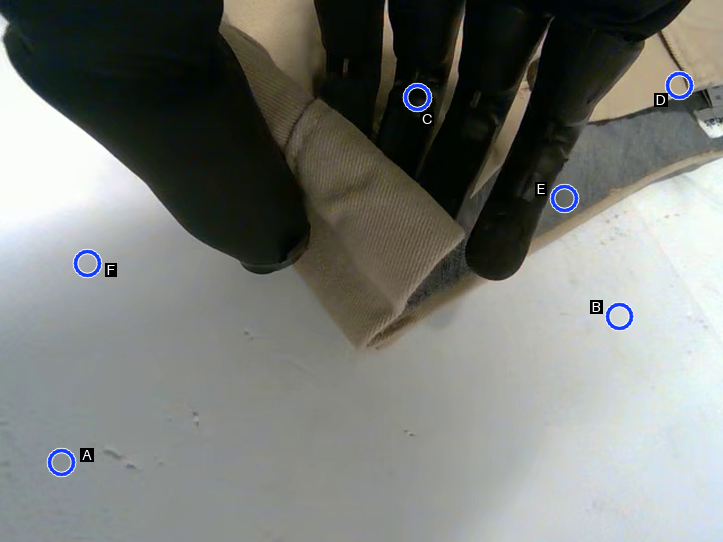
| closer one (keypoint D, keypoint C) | Keypoint C |
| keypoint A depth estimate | 92 mm |
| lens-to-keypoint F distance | 107 mm |
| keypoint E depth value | 173 mm |
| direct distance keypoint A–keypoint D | 285 mm |
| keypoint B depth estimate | 158 mm |
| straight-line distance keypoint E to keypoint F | 162 mm |
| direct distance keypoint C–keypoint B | 105 mm |
